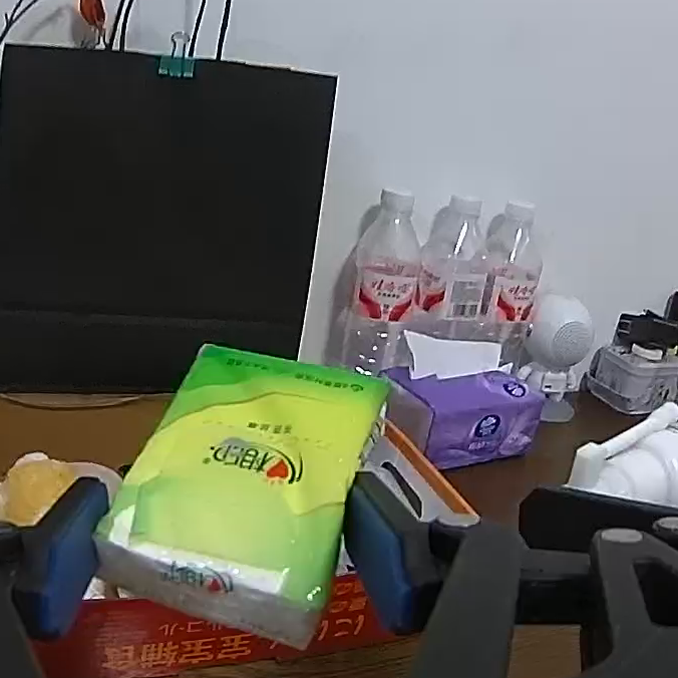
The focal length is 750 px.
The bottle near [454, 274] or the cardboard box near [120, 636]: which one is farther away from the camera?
the bottle

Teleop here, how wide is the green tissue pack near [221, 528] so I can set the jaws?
approximately 1.7 in

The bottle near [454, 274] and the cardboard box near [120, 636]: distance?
approximately 19.5 in

